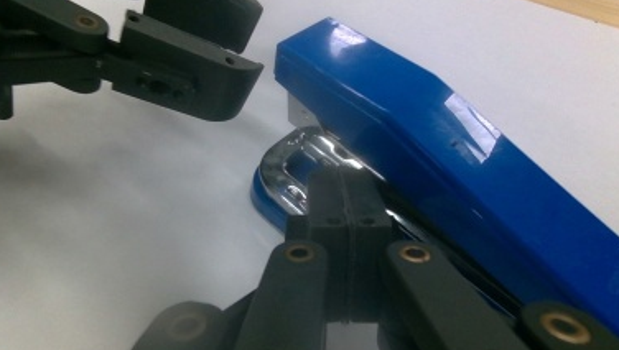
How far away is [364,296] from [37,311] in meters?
0.11

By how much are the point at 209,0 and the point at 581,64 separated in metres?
0.19

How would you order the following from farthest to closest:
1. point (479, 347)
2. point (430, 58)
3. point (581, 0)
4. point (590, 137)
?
point (581, 0) → point (430, 58) → point (590, 137) → point (479, 347)

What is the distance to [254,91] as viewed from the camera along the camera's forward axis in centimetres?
17.9

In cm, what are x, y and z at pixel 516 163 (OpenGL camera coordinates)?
(4.9, 0.3, -8.6)

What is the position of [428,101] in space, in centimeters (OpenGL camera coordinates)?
(3.0, 1.9, -9.0)

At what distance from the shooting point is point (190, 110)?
0.11 metres

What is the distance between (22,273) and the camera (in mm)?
121

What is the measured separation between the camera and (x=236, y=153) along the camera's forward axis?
0.503 ft

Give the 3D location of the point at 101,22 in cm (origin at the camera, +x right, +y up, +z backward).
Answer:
(-5.3, 3.9, -9.0)

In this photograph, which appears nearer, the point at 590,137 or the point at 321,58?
the point at 321,58

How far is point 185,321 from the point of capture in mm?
53

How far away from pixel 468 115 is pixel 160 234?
0.356ft

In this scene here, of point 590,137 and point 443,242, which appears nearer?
point 443,242

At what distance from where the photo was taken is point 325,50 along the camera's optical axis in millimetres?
98

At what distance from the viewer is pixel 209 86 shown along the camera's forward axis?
106 millimetres

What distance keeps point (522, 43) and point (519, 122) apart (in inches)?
2.70

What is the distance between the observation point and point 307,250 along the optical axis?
0.216ft

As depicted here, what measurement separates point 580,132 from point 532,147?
1.00 inches

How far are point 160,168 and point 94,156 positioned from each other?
0.106 ft

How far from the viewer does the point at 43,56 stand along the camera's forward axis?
81 millimetres

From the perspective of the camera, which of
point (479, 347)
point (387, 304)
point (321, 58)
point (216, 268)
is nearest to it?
point (479, 347)

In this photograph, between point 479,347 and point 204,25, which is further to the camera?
point 204,25
